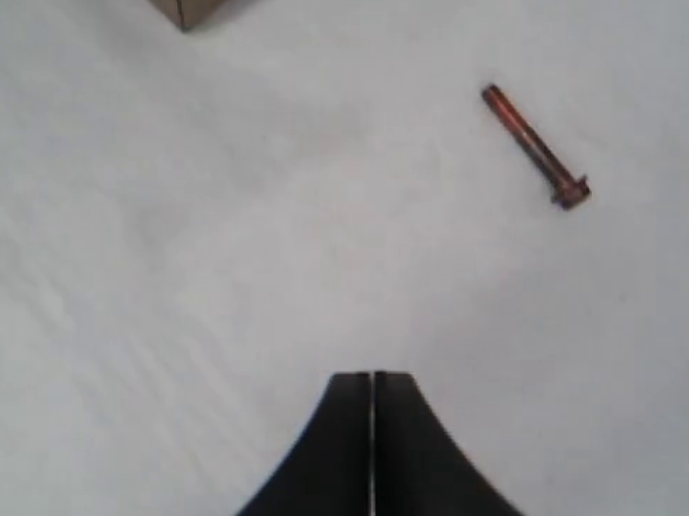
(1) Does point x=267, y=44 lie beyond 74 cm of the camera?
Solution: No
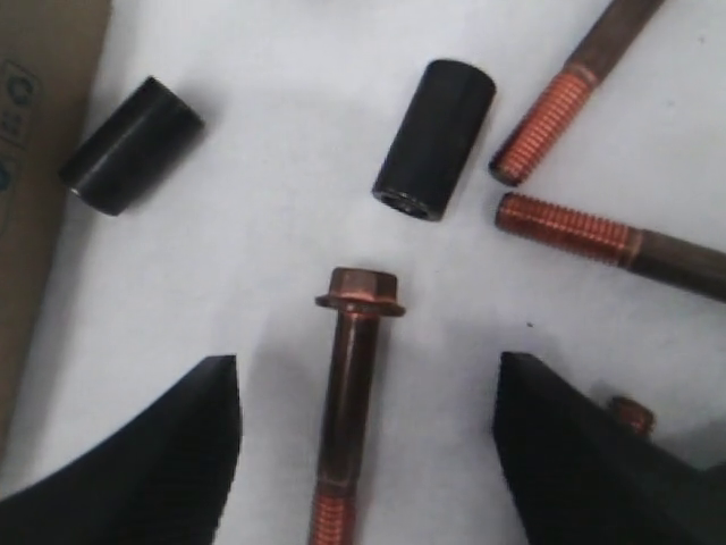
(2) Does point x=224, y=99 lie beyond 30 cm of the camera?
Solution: No
